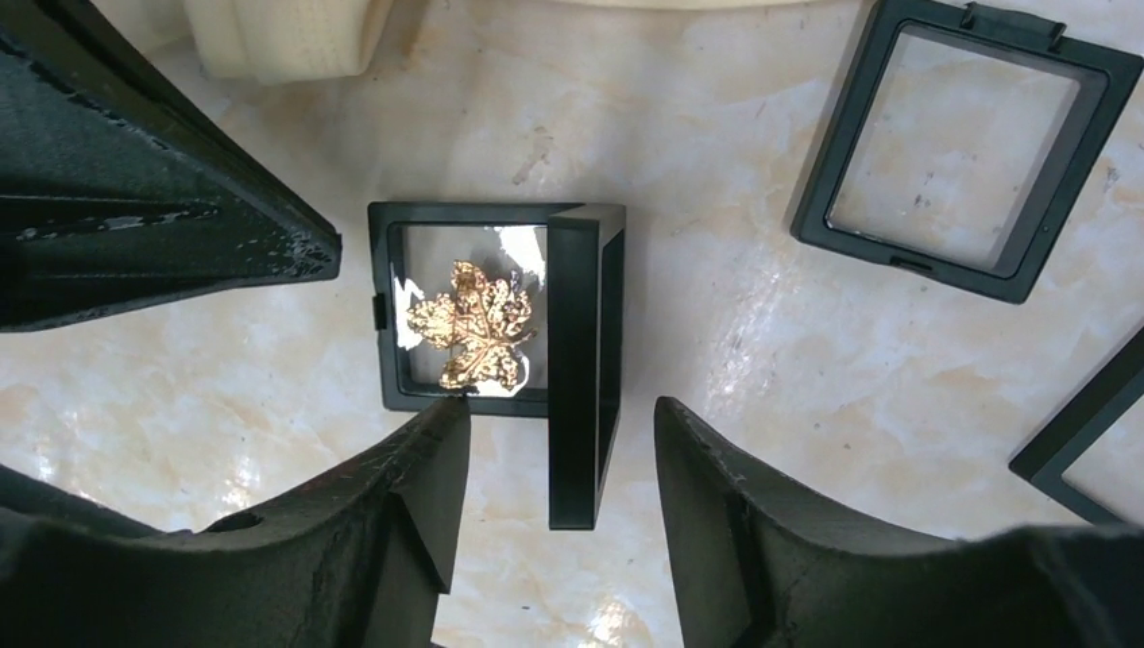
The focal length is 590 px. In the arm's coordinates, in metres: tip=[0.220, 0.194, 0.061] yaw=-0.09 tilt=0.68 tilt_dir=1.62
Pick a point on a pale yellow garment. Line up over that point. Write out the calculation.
Pale yellow garment: at (279, 41)
Going straight down, the gripper lands at: (557, 408)
Offset right in the image ≈ -0.071 m
Offset up in the image ≈ 0.091 m
Image right, in the arm's axes = (cos(yaw), sin(yaw)) = (cos(-0.09), sin(-0.09)) = (0.996, -0.090)
Image up, in the arm's axes = (-sin(yaw), cos(yaw)) = (0.090, 0.996)
Move = offset right * image right + offset up * image up = -0.071 * (0.996, -0.090) + 0.091 * (0.090, 0.996) = (-0.063, 0.097) m
Target = tip + move = (0.220, 0.194) + (-0.063, 0.097) = (0.157, 0.291) m
Distance to move = sqrt((-0.063)^2 + 0.097^2) = 0.116 m
Already lined up (within 0.02 m)? 0.116 >= 0.02, so no
